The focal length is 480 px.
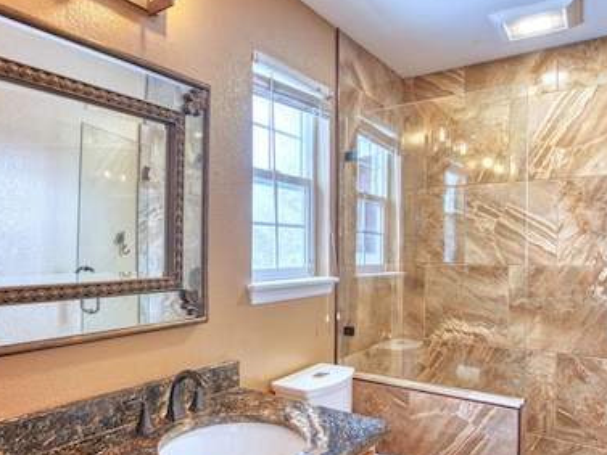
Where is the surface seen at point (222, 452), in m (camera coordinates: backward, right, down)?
(-1.35, -0.24, 0.65)

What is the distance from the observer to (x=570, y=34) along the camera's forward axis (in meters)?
2.69

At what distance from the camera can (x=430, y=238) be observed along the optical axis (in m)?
3.05

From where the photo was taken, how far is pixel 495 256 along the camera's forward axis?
2.91m

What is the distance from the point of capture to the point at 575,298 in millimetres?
2735

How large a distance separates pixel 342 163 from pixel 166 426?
1.54 m

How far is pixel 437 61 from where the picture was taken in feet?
9.84

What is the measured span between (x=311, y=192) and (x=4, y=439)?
1601 millimetres

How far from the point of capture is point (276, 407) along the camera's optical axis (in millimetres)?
1492

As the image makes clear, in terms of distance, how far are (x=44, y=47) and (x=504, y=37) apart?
2274 millimetres

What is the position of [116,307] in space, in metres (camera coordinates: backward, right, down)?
(-1.27, -0.52, 0.22)

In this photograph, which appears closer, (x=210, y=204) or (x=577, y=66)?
(x=210, y=204)

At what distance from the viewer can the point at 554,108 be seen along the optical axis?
9.29ft

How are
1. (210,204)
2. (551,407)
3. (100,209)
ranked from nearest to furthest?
(100,209) → (210,204) → (551,407)

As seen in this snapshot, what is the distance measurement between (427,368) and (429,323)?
28 cm

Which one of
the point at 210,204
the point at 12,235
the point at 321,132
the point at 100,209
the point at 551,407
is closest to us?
the point at 12,235

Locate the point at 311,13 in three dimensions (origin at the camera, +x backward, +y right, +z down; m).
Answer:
(-2.24, 0.02, -0.95)

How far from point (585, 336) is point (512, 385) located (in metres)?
0.44

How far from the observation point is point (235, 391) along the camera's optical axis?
5.39ft

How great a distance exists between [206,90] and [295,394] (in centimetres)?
115

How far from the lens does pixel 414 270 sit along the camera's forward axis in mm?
3064

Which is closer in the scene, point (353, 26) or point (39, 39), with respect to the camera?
point (39, 39)

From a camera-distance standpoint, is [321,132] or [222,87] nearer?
[222,87]
